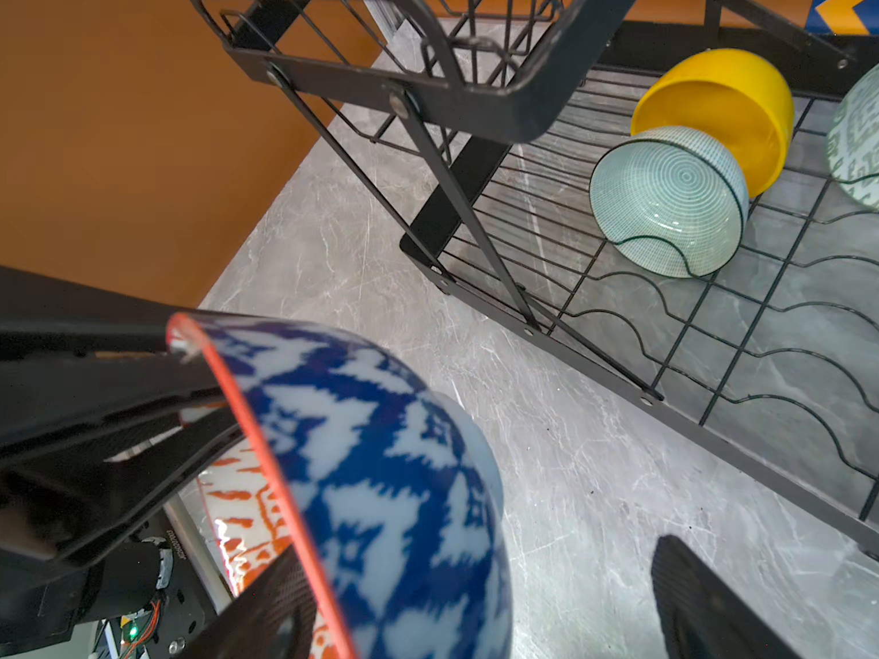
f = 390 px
(1) in the cam frame, jaws up or down toward the pale mint ringed bowl near x=668, y=185
Solution: up
(2) Which way is the pale mint ringed bowl near x=668, y=185, left or right of the gripper jaws?
Solution: right
(3) How far away along the pointing direction is the pale mint ringed bowl near x=668, y=185 from the gripper fingertips in centimetres? Digits only.
Solution: 26.1
